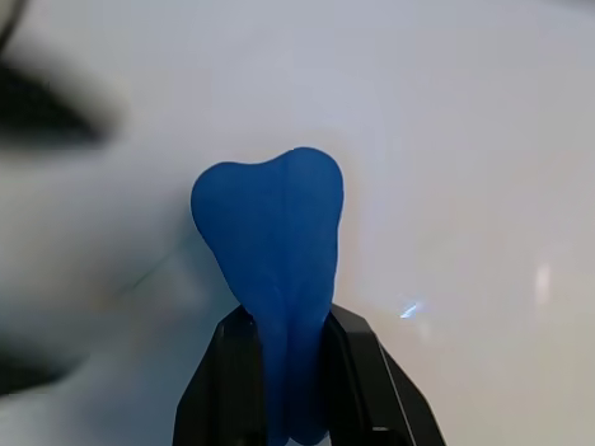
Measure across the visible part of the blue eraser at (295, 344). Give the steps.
Real size ≈ 7.1 cm
Opposite edges: (260, 163), (315, 444)
Size in the image = √((315 - 260)² + (444 - 163)²) = 286 px
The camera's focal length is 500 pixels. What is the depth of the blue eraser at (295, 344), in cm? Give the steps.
Distance = focal length × real size / size in the image = 500 × 7.1 / 286 = 12.4 cm
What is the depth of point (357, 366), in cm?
9.8
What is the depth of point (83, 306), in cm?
17.6
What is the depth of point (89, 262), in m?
0.18
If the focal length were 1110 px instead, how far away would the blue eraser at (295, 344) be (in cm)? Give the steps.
Distance = focal length × real size / size in the image = 1110 × 7.1 / 286 = 27.6 cm
